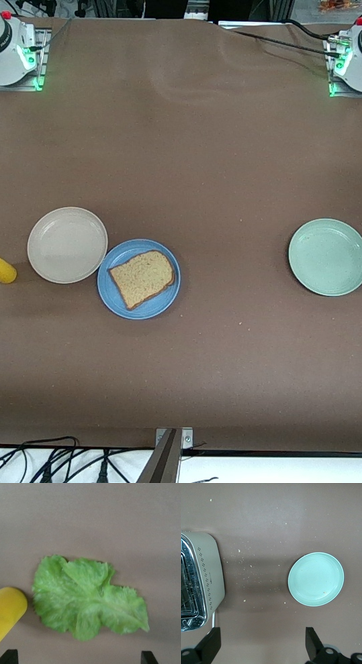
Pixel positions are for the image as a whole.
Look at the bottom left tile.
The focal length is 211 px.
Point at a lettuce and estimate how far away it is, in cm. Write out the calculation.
Location: (85, 602)
Endpoints: (34, 603), (133, 588)
Apparent size = sqrt((133 - 34)^2 + (603 - 588)^2) = 100 px
True size: about 13.7 cm
Depth = focal length * true size / apparent size = 211 * 13.7 / 100 = 28.9 cm
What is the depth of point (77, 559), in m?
0.255
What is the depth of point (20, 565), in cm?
28.2
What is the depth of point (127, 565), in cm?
27.6
